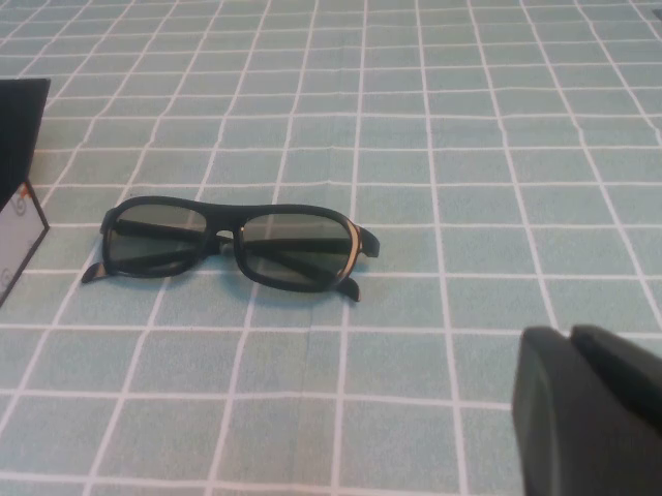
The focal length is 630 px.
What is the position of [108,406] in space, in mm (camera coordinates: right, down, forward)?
(-100, 66, 287)

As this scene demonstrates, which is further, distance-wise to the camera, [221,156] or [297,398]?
[221,156]

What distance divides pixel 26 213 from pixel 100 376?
13.0 centimetres

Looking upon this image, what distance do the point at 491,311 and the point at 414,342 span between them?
4.4 centimetres

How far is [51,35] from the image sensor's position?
25.27 inches

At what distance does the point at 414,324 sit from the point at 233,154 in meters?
0.203

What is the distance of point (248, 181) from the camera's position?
417 millimetres

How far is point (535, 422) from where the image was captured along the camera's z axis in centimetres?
10.7

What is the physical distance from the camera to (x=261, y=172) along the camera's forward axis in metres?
0.425

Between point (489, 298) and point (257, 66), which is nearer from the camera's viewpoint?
point (489, 298)

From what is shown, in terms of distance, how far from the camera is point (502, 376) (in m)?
0.284

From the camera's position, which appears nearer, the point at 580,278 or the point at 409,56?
the point at 580,278

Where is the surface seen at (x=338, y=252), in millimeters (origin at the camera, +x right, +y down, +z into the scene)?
(5, -5, 334)

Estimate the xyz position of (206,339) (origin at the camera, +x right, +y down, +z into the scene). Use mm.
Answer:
(-61, 39, 313)

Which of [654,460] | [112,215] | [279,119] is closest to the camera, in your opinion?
[654,460]

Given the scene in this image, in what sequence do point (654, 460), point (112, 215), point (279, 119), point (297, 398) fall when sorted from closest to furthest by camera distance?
1. point (654, 460)
2. point (297, 398)
3. point (112, 215)
4. point (279, 119)

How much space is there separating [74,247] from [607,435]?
352 mm

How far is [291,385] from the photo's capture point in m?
0.287

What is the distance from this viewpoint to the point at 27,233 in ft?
1.220

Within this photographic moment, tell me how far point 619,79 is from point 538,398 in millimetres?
455

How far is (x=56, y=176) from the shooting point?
437mm

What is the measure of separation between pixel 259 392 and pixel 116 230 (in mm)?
145

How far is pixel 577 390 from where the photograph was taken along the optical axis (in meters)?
0.091
